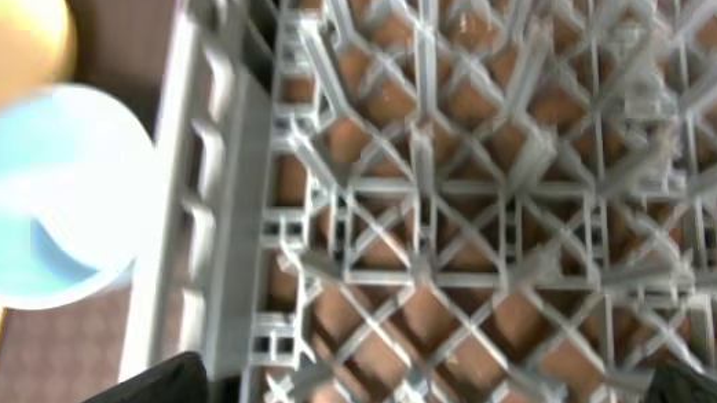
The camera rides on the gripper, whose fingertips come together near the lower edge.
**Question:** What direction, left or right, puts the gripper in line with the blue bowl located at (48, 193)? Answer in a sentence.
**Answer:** Relative to the end effector, the blue bowl located at (48, 193) falls on the left.

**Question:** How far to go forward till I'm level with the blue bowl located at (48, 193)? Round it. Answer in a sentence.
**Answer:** Ignoring sideways offset, the blue bowl located at (48, 193) is ahead of the fingertips along the approach axis by 19 centimeters.

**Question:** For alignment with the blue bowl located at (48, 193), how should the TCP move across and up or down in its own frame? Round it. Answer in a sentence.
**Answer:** To line the gripper up with the blue bowl located at (48, 193) in its own frame, it should move 23 centimeters to the left and 2 centimeters down.

